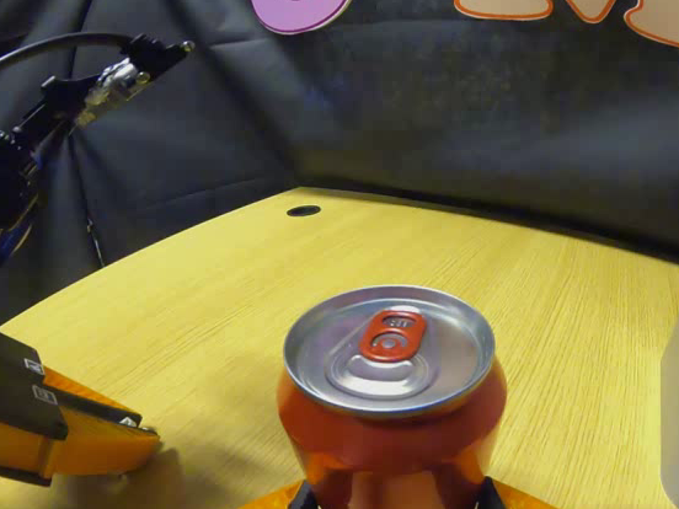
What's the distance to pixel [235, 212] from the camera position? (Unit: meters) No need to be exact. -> Its depth is about 0.65 m.
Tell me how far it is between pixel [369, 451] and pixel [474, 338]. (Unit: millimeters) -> My estimate is 42 mm.
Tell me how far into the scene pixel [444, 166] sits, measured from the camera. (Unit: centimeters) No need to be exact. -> About 55 cm from the camera.
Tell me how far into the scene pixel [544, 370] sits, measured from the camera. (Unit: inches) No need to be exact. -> 10 in.
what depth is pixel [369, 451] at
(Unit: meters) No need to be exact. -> That's 0.08 m.
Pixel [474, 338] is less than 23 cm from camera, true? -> Yes
